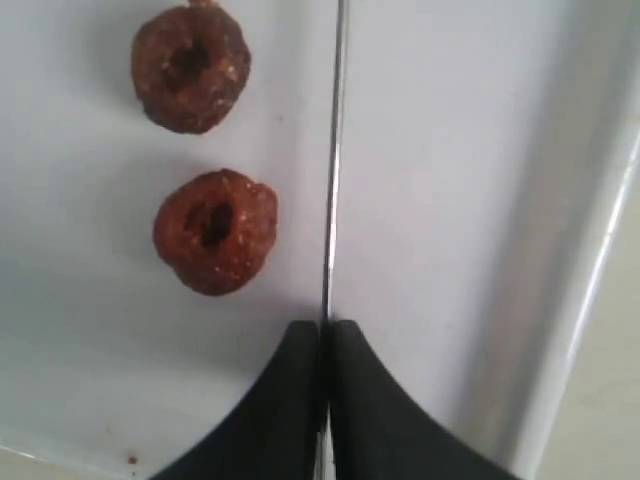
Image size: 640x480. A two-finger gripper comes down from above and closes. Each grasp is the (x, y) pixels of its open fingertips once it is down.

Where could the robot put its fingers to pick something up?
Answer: [[182, 137], [284, 311]]

